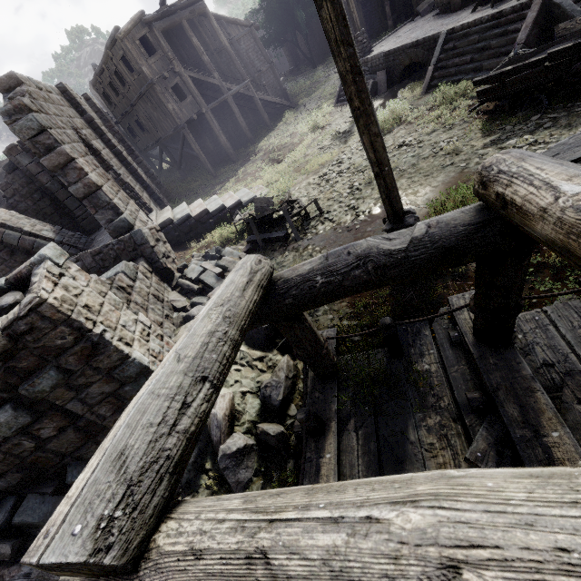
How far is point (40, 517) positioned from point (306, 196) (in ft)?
35.5

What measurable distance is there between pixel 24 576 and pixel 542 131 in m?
13.1

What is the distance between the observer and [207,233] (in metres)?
12.8

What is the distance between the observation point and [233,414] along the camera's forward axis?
493 cm

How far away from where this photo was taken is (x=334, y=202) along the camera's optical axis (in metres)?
9.64

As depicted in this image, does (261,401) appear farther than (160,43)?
No

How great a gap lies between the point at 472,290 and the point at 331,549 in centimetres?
476

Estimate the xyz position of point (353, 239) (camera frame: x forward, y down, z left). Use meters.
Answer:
(7.67, -1.35, -1.67)

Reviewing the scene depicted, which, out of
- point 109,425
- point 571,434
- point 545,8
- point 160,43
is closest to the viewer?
point 571,434

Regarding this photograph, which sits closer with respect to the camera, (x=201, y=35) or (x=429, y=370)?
(x=429, y=370)

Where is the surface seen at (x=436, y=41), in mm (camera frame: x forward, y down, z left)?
(12469, -10696, -6254)

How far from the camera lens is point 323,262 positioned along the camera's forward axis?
2.94 m

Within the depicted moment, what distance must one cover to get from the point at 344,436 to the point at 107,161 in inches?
565

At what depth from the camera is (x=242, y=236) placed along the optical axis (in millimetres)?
11469

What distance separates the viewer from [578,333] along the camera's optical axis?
11.5 feet

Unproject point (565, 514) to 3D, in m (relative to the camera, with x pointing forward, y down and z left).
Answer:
(0.61, 0.47, -0.58)

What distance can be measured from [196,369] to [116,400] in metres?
3.99

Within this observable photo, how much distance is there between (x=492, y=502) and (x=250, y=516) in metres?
0.77

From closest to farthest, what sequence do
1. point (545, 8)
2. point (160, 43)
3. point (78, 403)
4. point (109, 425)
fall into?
point (78, 403), point (109, 425), point (545, 8), point (160, 43)

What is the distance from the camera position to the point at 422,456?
11.4 feet

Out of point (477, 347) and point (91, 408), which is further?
point (91, 408)

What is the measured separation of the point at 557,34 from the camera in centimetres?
781

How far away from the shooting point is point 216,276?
8.55m
